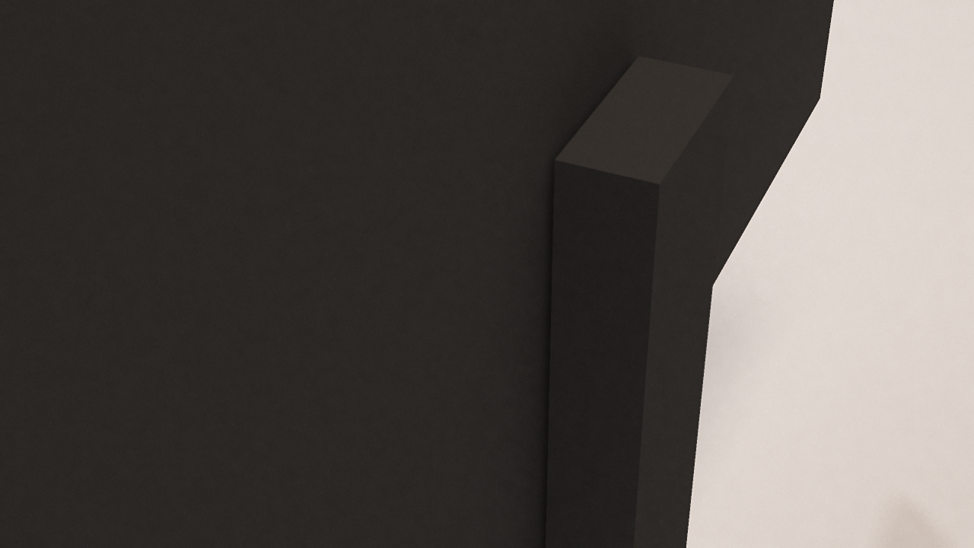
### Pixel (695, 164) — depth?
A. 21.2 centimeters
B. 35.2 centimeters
B. 35.2 centimeters

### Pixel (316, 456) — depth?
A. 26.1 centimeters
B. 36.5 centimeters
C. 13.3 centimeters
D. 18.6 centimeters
A. 26.1 centimeters

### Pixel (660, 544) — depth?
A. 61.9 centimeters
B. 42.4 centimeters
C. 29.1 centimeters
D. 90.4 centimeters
B. 42.4 centimeters

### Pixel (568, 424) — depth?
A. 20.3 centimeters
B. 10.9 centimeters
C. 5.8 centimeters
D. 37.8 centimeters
D. 37.8 centimeters

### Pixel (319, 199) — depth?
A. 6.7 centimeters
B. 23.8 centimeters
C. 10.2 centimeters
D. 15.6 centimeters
B. 23.8 centimeters

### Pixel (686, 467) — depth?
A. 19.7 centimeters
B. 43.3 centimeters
B. 43.3 centimeters

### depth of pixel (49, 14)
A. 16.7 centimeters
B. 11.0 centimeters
A. 16.7 centimeters

